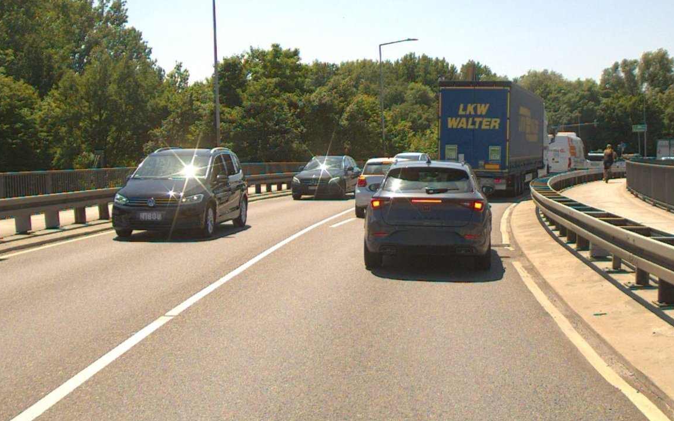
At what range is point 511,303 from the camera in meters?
9.98

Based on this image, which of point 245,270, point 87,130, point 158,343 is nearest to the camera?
point 158,343

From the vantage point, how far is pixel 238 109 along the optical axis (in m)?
61.0

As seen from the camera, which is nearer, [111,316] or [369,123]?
[111,316]

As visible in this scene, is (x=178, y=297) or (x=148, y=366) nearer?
(x=148, y=366)

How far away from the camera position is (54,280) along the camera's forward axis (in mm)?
11930

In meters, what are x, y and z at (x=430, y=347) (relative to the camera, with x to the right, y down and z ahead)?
(0.76, 1.07, 7.78)

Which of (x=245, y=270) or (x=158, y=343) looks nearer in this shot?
(x=158, y=343)

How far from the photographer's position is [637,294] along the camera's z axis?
379 inches

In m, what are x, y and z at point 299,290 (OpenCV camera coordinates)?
(-0.42, 0.88, 10.95)

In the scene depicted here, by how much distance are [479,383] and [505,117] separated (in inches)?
1076

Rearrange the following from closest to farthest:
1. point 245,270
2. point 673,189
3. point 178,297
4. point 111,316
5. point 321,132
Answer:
point 111,316
point 178,297
point 245,270
point 673,189
point 321,132

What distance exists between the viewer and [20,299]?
10.4 m

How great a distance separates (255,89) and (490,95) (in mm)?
29726

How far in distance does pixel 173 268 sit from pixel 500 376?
293 inches

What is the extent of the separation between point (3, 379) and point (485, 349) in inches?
145

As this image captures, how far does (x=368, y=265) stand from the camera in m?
12.9

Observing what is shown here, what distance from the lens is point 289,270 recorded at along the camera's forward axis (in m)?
13.0

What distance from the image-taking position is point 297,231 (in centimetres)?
1923

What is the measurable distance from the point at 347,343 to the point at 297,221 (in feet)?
48.2

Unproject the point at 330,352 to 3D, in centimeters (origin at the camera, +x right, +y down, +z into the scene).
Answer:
(-5, 107, 757)

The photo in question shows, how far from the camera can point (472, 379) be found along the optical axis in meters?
6.66

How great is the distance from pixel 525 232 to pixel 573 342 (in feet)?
34.2
